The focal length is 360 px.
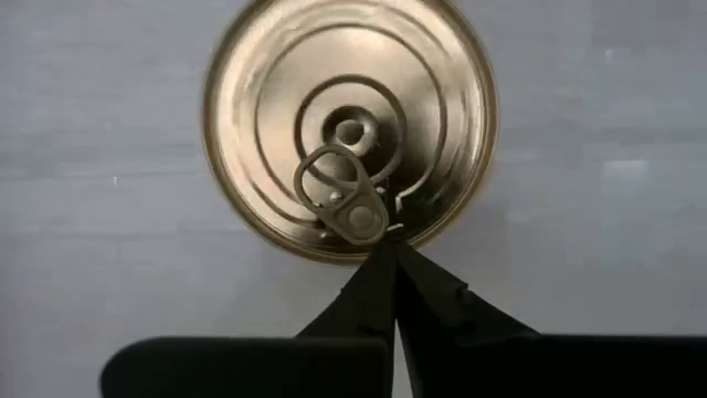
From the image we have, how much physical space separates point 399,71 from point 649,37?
0.100 m

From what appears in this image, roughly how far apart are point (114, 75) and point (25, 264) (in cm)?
9.0

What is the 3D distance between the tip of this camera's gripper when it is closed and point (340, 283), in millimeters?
41

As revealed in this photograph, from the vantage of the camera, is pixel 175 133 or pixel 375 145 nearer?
pixel 375 145

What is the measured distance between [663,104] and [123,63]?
20.9cm

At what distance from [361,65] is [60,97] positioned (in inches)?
5.04

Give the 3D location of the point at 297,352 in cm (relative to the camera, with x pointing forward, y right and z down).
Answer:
(3.5, -0.6, 1.4)

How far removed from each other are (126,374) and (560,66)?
15.5cm

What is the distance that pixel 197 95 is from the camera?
0.464 feet

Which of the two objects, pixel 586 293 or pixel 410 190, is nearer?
pixel 410 190

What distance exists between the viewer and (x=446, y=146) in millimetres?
108

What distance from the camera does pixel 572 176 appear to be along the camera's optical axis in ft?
0.447

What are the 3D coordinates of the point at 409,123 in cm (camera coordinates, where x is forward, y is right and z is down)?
(10.8, 1.6, -2.4)

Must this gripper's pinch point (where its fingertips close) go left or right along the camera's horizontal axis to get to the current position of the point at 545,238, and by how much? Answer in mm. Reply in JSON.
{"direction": "right", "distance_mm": 64}

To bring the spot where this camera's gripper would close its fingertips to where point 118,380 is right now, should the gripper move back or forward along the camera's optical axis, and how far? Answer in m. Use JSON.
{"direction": "back", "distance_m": 0.073}

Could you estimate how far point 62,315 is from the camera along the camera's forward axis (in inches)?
6.01

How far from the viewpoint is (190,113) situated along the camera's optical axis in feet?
0.467

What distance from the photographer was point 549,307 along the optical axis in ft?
0.463

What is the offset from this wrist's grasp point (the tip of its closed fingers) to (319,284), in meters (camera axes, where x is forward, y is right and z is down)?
(0.036, -0.025, 0.014)

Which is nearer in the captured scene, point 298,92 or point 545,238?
point 298,92

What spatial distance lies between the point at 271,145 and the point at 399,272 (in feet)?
0.179

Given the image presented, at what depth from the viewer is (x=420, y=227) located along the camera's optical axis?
0.109 meters

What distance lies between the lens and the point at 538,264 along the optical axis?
14.0cm

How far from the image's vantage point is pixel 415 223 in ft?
0.358

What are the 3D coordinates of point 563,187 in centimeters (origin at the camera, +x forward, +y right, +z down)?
(13.7, 8.0, -0.6)
